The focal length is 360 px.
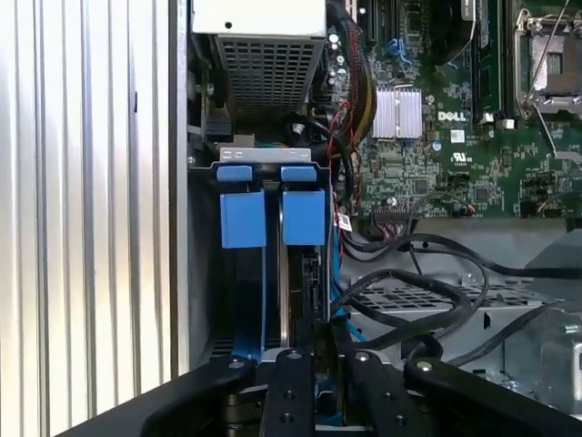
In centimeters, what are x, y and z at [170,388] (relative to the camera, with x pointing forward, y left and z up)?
(9.1, 3.1, -4.2)

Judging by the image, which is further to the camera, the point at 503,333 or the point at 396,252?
the point at 396,252

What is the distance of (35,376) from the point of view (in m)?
0.300

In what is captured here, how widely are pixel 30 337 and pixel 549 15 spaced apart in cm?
54.3

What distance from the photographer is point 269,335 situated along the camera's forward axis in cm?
20.4

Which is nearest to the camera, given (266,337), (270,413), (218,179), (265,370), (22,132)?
(270,413)

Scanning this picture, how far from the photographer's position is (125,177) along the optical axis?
0.315m

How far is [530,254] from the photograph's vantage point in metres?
0.343

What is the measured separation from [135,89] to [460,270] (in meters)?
0.340

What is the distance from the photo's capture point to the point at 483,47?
0.313 metres

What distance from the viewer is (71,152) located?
309 mm

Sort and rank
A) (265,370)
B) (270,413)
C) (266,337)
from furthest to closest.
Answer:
(266,337) → (265,370) → (270,413)

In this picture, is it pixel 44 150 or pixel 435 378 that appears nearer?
pixel 435 378

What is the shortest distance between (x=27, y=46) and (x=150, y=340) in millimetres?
275

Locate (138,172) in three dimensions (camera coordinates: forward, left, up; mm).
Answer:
(316, 134, 45)

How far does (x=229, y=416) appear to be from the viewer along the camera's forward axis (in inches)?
3.77

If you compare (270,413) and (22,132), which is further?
(22,132)

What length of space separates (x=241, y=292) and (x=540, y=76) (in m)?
0.339

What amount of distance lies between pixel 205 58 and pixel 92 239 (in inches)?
7.98

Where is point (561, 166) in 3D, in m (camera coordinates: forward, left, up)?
(0.337, -0.256, 0.054)

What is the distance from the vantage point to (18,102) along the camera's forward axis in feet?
0.999

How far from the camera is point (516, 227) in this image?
34.2 cm

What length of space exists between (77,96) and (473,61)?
13.88 inches
